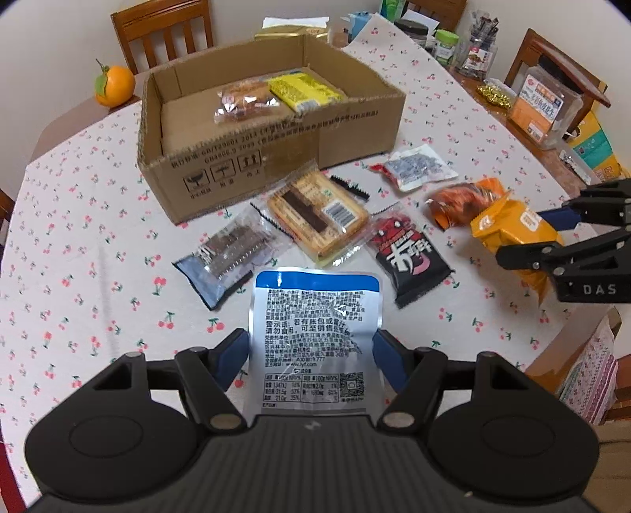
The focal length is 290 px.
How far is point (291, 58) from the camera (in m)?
0.382
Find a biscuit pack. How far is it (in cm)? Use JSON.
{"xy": [320, 217], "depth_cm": 23.3}
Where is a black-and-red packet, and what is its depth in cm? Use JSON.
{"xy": [408, 257], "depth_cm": 22.5}
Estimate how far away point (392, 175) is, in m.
0.272
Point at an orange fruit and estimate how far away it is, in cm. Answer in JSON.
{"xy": [114, 87], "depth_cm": 35.1}
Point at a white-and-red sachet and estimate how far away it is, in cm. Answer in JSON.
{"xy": [414, 168], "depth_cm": 27.6}
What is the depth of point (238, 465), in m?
0.045
